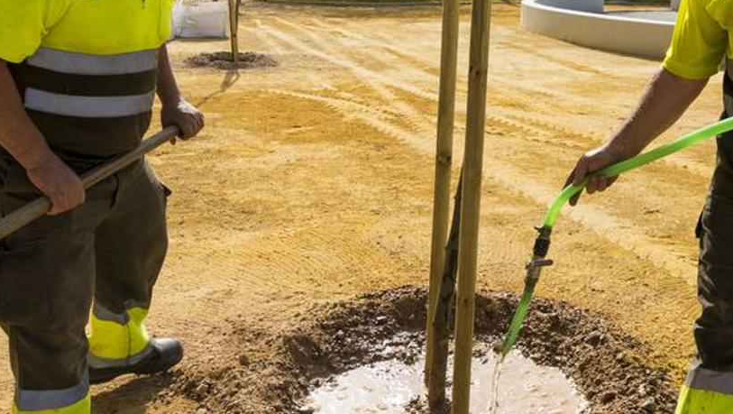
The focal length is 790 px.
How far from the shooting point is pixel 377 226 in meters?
5.07

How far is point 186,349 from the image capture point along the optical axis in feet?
11.9

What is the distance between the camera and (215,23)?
14.8 meters

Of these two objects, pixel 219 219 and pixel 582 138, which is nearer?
pixel 219 219

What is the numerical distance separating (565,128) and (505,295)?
4.47 metres

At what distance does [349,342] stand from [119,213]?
1.13 metres

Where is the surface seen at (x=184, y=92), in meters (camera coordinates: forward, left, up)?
(9.84, 2.05, 1.39)

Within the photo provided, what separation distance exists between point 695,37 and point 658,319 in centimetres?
184

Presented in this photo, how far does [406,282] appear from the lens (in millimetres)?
4221

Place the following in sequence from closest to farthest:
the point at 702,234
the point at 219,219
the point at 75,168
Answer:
the point at 702,234, the point at 75,168, the point at 219,219

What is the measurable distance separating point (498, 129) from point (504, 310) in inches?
172

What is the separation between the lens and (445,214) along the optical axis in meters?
2.61

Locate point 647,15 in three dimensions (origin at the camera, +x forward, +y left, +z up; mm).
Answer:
(21035, -7971, 5425)

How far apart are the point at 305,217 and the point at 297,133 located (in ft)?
8.36

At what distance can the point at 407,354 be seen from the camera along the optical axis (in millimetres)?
3475

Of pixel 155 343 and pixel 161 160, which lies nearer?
pixel 155 343

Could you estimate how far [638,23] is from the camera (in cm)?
1293

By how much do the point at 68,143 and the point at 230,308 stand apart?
1576mm

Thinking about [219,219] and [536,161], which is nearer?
[219,219]

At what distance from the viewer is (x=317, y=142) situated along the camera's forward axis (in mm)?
7293

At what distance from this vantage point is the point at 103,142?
2648 millimetres

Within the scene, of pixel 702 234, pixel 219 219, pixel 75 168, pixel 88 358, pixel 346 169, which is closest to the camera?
pixel 702 234

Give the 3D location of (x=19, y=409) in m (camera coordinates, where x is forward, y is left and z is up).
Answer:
(2.66, 0.96, -0.56)
